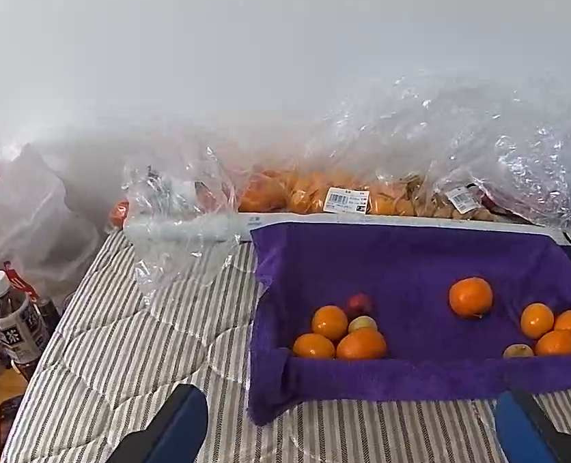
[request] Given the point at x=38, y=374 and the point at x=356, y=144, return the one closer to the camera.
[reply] The point at x=38, y=374.
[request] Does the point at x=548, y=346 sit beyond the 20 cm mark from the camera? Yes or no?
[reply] Yes.
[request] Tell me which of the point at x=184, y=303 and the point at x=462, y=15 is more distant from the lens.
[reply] The point at x=462, y=15.
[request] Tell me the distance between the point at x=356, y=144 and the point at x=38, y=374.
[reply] 49 cm.
